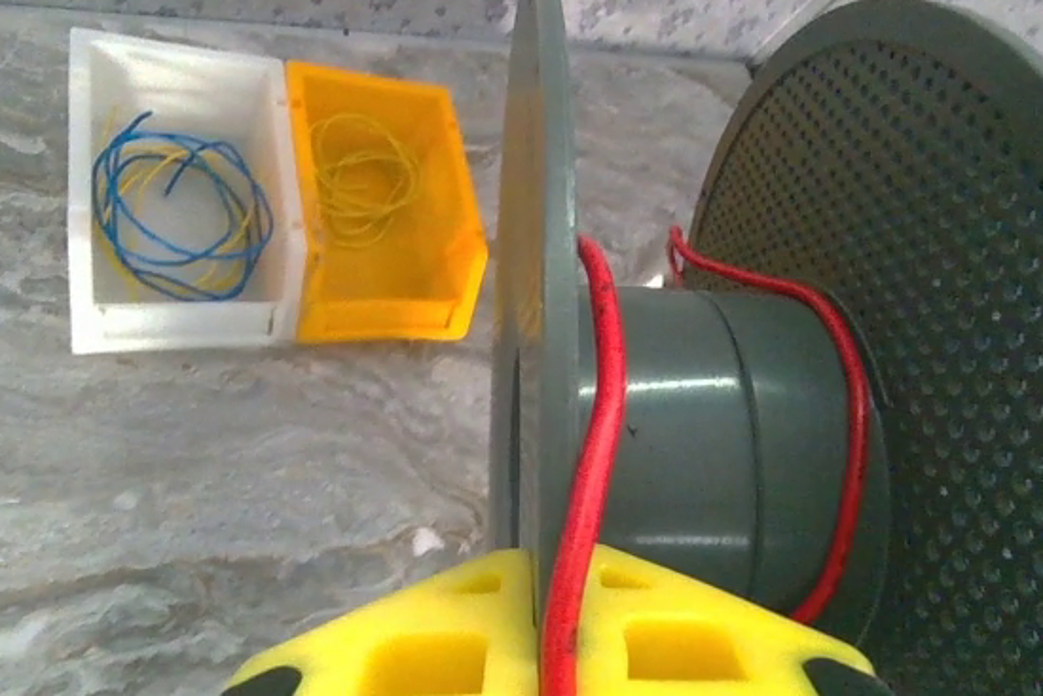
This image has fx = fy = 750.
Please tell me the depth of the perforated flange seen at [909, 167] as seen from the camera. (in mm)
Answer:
128
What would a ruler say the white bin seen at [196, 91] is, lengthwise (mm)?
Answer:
186
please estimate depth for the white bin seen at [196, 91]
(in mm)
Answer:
483
